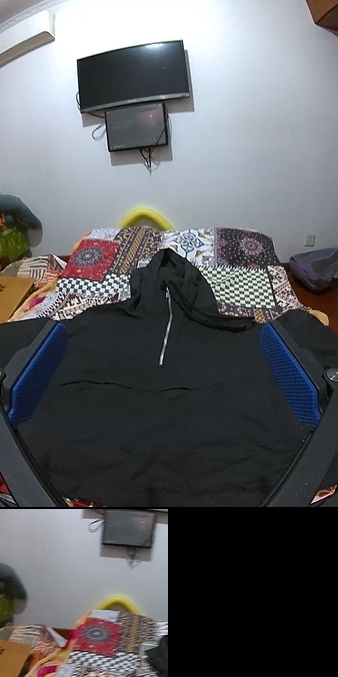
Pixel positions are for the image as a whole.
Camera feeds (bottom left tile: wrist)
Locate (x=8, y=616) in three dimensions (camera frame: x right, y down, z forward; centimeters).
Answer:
(-74.3, 19.0, 180.4)

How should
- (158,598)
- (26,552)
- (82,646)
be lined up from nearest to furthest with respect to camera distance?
(82,646), (158,598), (26,552)

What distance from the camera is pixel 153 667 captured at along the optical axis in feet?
1.712

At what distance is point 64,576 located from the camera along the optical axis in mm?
1747

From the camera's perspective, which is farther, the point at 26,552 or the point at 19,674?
the point at 26,552

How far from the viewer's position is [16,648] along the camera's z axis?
2.999 feet

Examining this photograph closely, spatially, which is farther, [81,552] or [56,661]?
[81,552]

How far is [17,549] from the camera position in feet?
5.929

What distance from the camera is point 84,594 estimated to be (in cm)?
173.6

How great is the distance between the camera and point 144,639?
0.775 m

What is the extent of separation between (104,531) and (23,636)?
96.3 centimetres

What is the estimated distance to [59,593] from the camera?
1791 mm

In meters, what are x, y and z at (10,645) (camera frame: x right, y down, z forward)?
(-0.386, 0.244, 0.936)

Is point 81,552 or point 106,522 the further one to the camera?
point 81,552

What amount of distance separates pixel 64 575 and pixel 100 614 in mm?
902

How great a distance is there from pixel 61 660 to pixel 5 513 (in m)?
1.643

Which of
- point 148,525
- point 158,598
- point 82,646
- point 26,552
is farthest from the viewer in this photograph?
point 26,552

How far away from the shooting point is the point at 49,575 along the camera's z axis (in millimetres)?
1780

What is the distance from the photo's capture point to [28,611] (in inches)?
75.21

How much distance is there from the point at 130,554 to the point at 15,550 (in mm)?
1088

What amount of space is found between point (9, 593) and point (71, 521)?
84.1cm

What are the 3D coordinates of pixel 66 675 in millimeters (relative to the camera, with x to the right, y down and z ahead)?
(-67, 259, 596)

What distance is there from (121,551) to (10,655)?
1.159 metres
